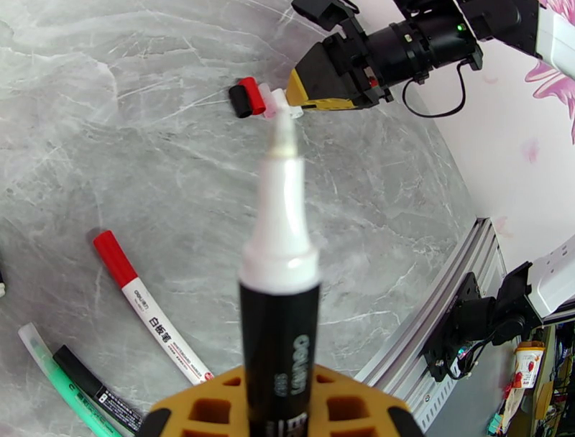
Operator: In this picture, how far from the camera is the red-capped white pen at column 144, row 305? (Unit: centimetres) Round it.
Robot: Maybe 18 centimetres.
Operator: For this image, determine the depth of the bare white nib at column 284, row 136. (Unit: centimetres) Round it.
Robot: 6 centimetres from the camera.
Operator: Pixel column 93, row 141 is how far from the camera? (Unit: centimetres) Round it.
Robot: The camera is 20 centimetres from pixel column 93, row 141.
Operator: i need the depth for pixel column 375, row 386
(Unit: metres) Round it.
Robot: It's 0.28 metres away.
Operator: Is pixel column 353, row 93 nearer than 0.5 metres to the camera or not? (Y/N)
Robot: Y
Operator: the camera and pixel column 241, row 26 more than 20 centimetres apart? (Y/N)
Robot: Y
